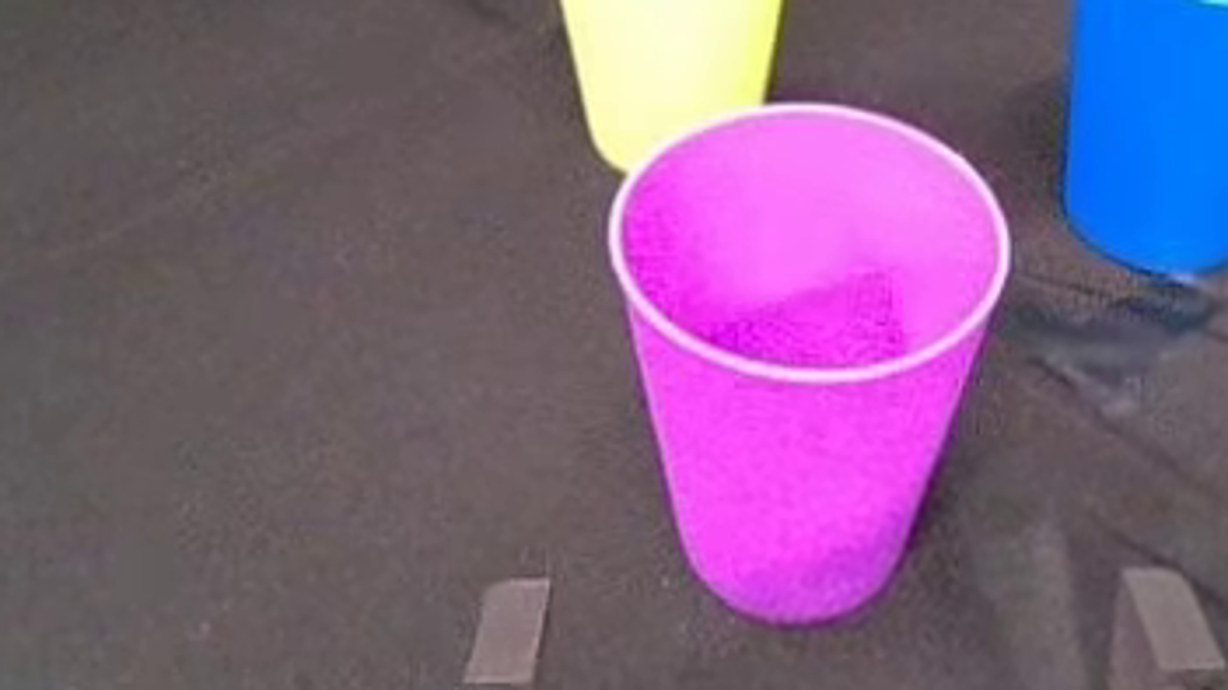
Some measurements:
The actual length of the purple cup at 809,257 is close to 88 millimetres.
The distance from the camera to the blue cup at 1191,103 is 291 millimetres.
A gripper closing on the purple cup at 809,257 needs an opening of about 56 millimetres.
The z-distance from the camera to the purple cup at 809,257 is 261 millimetres.
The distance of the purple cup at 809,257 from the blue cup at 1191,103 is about 92 millimetres.
